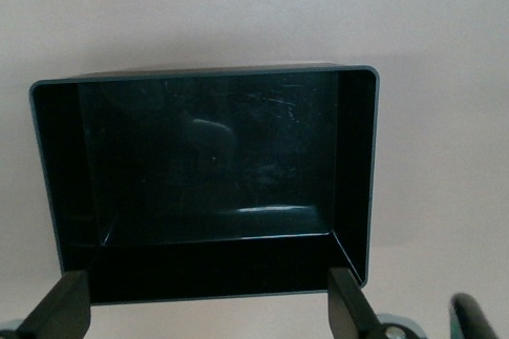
How far the fingers are from the black box @ (212, 178)? Answer in millimetres. No need to be exact. Reply in plain English. It may not be in the frame, in which case answer "absent".
Answer: Around 316 mm to the black box @ (212, 178).
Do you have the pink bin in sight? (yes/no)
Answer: No.
